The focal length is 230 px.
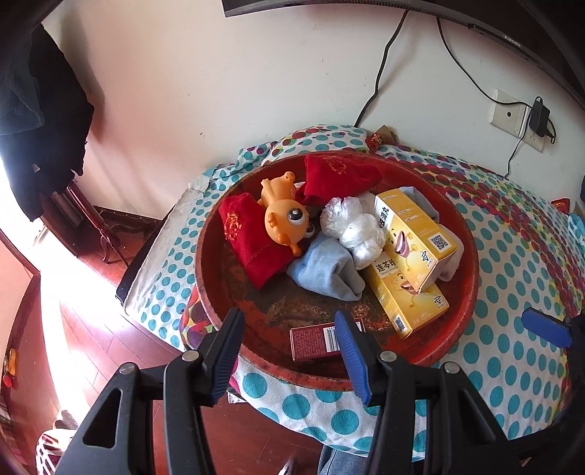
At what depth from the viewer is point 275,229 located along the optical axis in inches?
8.05

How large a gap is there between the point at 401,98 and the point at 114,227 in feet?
4.619

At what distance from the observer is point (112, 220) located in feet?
4.209

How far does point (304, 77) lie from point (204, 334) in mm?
492

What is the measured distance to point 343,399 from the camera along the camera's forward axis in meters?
0.162

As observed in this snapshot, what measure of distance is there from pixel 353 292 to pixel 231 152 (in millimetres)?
565

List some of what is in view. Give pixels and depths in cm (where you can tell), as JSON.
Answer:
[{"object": "round red tray", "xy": [469, 288], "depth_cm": 17.0}, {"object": "orange toy fish", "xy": [285, 219], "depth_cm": 20.6}, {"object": "blue-grey sock", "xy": [322, 270], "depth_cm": 19.2}, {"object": "wooden floor", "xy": [91, 346]}]

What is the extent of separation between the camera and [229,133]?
1.783ft

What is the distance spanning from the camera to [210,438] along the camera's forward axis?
564 mm

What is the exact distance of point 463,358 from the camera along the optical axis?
15.9cm

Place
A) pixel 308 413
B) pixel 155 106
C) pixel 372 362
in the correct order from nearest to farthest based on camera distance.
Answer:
1. pixel 372 362
2. pixel 308 413
3. pixel 155 106

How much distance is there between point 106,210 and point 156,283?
1.594 metres

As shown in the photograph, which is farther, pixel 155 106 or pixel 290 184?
pixel 155 106

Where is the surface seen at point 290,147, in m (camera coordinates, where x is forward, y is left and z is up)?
(0.392, -0.004, 0.199)

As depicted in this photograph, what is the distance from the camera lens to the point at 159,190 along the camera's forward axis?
0.886m

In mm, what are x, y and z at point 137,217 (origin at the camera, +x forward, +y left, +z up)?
(1218, 995, 233)

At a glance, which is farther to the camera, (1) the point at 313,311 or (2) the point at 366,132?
(2) the point at 366,132

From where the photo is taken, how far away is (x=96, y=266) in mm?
1140
